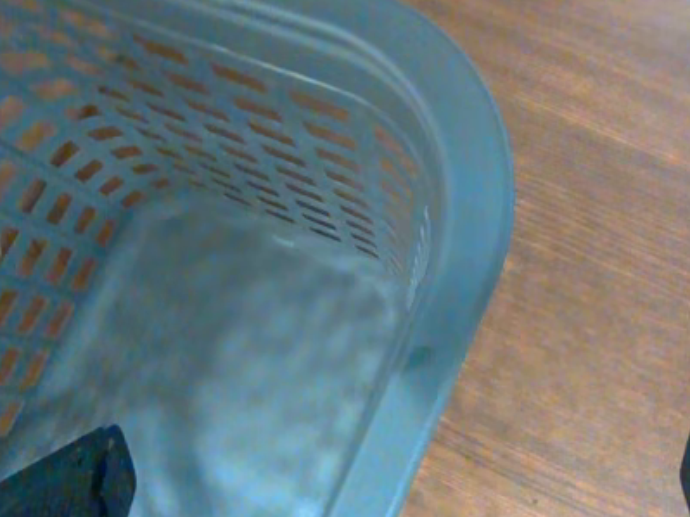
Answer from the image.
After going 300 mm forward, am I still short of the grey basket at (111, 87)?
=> no
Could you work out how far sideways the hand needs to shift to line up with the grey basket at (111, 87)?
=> My estimate is 6.0 in left.
